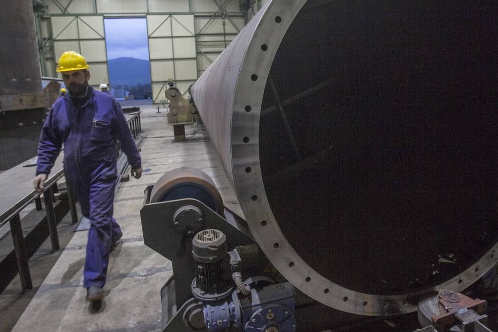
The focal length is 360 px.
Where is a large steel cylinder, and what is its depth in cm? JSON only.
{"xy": [389, 114], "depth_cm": 213.5}
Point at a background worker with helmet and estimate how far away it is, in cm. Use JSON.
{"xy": [88, 161], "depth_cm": 294.6}
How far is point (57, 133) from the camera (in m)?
3.053
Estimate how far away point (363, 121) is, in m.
2.138
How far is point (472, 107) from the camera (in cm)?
210.3
